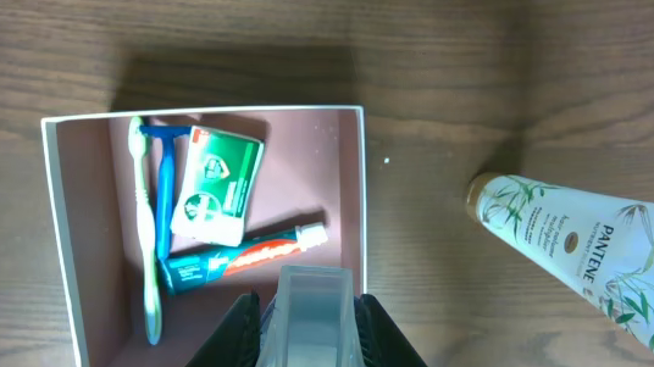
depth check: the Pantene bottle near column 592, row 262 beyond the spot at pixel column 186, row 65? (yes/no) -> no
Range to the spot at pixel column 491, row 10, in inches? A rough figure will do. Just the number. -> 13
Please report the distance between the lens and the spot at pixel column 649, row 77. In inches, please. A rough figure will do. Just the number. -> 14
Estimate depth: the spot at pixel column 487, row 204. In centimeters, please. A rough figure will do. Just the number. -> 32
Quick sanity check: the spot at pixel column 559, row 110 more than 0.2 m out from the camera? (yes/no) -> yes
